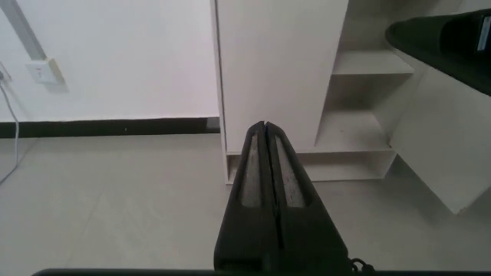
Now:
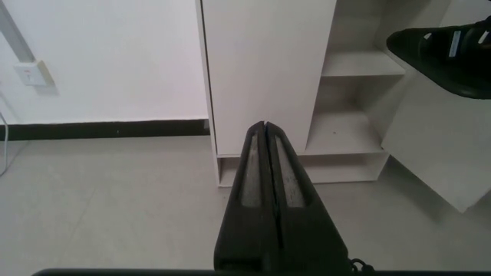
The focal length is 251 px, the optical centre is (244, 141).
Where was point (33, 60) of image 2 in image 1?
[44, 58]
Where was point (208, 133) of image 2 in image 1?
[217, 131]
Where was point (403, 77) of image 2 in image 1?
[411, 75]
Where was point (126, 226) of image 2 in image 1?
[136, 222]
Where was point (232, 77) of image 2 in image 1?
[243, 75]
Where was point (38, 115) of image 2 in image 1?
[48, 112]
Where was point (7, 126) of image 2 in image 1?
[17, 124]
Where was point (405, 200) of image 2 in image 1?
[412, 198]
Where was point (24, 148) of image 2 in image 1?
[33, 145]
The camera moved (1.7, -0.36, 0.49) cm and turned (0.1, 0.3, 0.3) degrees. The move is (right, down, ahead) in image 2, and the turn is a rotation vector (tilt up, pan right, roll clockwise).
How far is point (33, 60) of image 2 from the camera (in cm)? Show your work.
Match in image 1: (44, 58)
Lens distortion: small
Without the rotation = (44, 58) rotated by (-0.1, -0.3, -0.3) degrees = (42, 59)
Shift in x = 42 - 33 = 9 px, too small to triangulate
Depth by eye ≈ 58.3 cm
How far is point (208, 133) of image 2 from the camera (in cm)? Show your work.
Match in image 1: (217, 131)
Lens distortion: small
Without the rotation = (217, 131) rotated by (-0.1, -0.3, -0.3) degrees = (216, 132)
Shift in x = 216 - 208 = 8 px, too small to triangulate
Depth by eye ≈ 73.7 cm
